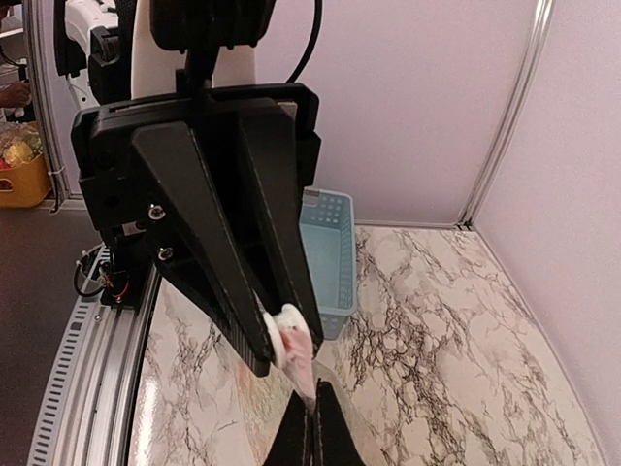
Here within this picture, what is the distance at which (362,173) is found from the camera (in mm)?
731

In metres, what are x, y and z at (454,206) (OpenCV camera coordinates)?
(0.401, -0.064, 0.821)

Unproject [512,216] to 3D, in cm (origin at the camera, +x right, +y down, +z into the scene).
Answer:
(48.7, -3.3, 67.0)

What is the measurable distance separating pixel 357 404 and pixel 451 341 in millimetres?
205

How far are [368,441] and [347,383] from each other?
0.287 ft

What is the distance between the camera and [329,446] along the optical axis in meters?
0.063

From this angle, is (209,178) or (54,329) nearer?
(209,178)

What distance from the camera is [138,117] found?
3.87 inches

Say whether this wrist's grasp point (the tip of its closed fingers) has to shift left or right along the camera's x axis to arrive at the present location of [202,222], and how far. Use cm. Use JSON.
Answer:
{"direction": "left", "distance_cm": 2.8}

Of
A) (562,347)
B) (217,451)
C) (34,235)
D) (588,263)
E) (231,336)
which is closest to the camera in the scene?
(231,336)

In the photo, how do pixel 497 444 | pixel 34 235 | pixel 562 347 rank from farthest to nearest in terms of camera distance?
pixel 34 235 → pixel 562 347 → pixel 497 444

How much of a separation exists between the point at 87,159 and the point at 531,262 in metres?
0.765

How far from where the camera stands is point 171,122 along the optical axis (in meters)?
0.099

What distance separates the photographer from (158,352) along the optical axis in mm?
416

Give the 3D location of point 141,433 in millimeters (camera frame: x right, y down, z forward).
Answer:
(-195, 246, 322)

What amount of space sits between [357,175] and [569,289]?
51.3 centimetres

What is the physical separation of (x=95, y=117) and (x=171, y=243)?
2.17 inches

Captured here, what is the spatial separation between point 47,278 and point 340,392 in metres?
0.524

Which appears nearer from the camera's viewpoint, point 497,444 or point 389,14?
point 497,444

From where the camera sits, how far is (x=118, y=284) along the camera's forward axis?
0.477 meters

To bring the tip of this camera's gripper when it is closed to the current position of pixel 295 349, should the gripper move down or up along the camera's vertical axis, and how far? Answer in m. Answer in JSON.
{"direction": "up", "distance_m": 0.023}

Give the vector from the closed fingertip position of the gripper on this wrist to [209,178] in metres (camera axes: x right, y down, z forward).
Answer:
(-0.028, -0.067, 0.000)

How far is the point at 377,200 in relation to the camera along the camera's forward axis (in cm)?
78.1

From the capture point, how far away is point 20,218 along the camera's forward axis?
57.2cm

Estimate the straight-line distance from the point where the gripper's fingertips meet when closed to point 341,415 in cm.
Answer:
2.1

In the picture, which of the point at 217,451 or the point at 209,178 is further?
the point at 217,451

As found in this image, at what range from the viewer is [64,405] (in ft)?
1.046
